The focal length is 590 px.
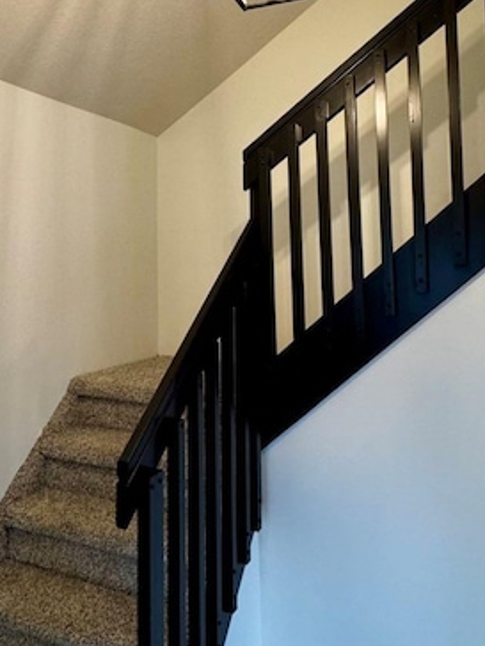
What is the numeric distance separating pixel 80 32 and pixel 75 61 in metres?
0.16

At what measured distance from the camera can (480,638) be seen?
2179mm

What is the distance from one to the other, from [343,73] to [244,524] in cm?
163

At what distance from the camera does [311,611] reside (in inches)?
93.4

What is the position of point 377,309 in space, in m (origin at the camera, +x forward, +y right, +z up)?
(2.16, 0.45, 0.07)

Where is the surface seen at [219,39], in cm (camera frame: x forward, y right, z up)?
(266, -12, 139)

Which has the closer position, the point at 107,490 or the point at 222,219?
the point at 107,490

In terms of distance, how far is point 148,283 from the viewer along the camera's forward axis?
10.7 ft

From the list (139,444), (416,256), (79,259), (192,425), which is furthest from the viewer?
(79,259)

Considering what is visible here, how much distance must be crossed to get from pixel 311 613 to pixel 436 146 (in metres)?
1.95

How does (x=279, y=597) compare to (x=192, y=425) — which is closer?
(x=192, y=425)

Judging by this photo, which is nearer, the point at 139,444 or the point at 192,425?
the point at 139,444

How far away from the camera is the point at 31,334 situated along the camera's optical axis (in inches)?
94.2

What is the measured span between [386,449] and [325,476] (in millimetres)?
243

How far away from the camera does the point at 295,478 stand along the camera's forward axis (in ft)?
7.66

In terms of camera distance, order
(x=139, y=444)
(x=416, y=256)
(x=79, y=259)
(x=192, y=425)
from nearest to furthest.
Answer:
(x=139, y=444) → (x=192, y=425) → (x=416, y=256) → (x=79, y=259)

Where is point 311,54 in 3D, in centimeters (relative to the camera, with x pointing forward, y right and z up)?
(285, 34, 138)

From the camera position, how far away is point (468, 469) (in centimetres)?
213

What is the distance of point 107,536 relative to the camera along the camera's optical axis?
2.11 metres

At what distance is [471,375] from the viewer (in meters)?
2.09

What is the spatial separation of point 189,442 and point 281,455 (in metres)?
0.75

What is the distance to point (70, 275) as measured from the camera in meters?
2.63

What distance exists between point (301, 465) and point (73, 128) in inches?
69.1
